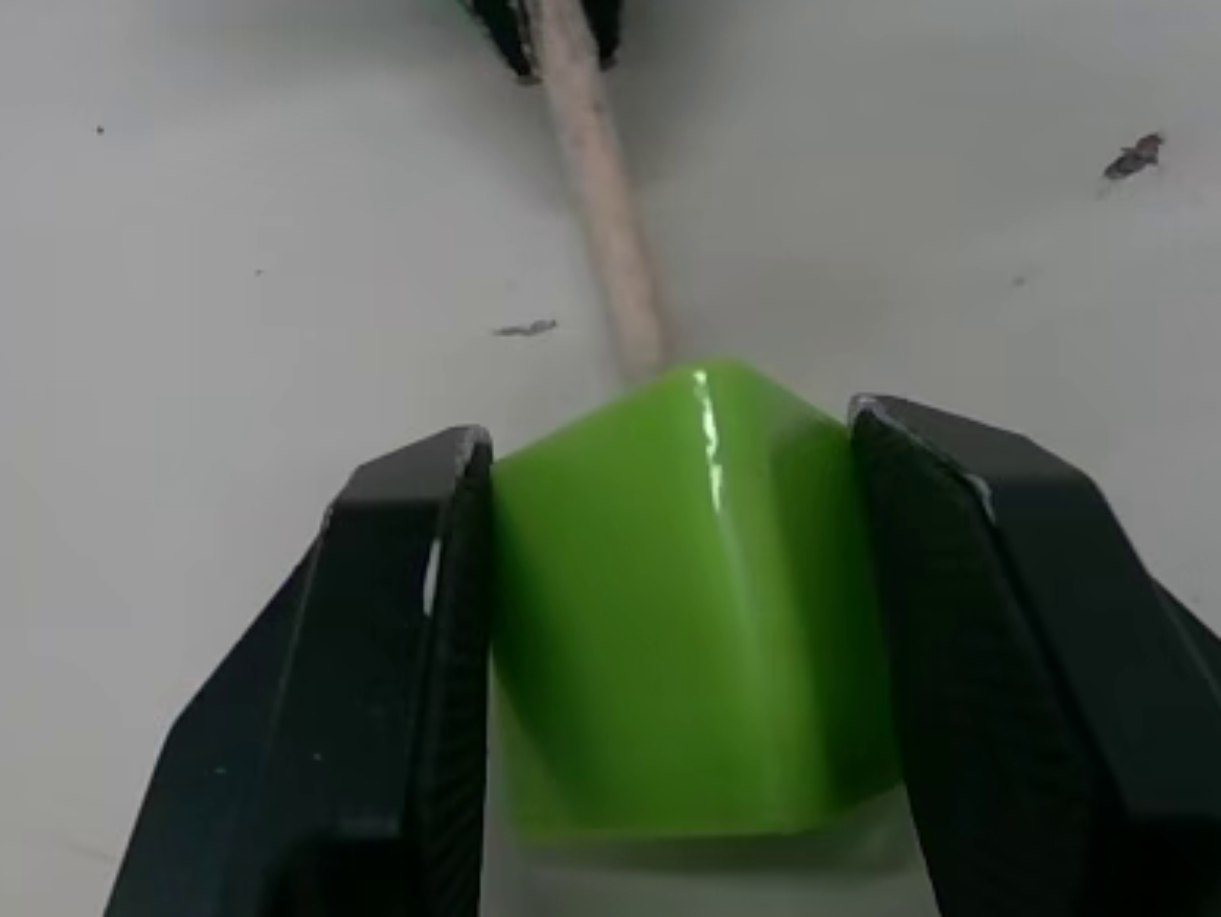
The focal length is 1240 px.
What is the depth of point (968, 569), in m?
0.07
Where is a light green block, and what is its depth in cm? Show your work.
Location: (673, 582)
Opposite edges: (658, 377), (712, 839)
Size in pixels = √((712 − 658)² + (839 − 377)²) = 465 px
Real size ≈ 3.1 cm
Distance from the camera = focal length × real size / size in pixels = 1240 × 3.1 / 465 = 8.3 cm
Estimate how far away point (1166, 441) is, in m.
0.10
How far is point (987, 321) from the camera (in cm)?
10.7
